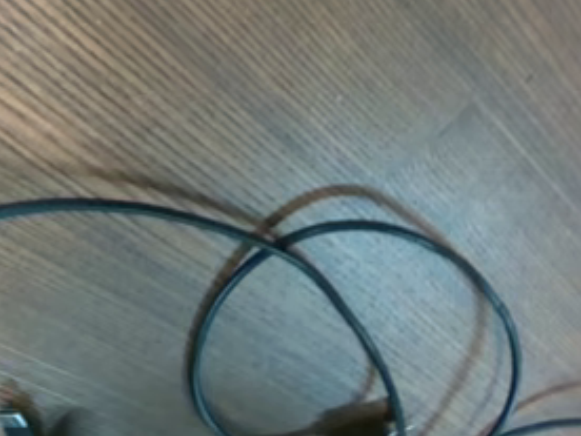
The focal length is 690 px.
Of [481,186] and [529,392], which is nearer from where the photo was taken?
[481,186]

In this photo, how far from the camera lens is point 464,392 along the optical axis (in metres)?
0.30

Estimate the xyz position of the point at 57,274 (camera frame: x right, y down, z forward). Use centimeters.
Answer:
(-6.8, 1.7, 19.5)

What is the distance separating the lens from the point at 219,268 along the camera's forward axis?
218 millimetres

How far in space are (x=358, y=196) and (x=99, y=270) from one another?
0.09 metres

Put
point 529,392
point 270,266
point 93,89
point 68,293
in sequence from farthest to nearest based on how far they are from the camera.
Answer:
1. point 529,392
2. point 270,266
3. point 68,293
4. point 93,89

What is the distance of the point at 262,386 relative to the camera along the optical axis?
0.25 metres

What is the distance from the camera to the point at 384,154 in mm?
222

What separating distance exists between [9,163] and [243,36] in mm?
71

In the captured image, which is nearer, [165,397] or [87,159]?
[87,159]

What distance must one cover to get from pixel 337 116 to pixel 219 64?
0.04 m

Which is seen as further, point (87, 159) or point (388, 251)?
point (388, 251)

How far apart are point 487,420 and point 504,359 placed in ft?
0.12

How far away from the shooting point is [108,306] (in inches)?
8.16

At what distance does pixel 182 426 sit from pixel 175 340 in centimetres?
4.1

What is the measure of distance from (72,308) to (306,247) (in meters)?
0.08

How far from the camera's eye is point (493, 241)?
26.4cm

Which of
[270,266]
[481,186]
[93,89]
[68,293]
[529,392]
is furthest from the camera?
[529,392]

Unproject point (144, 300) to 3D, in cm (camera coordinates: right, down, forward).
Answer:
(-4.6, 2.6, 21.2)

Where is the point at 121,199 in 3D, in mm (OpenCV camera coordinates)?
(-49, -5, 192)

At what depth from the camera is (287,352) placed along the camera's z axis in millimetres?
249

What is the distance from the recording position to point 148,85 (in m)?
0.18

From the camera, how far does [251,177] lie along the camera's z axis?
0.677 feet
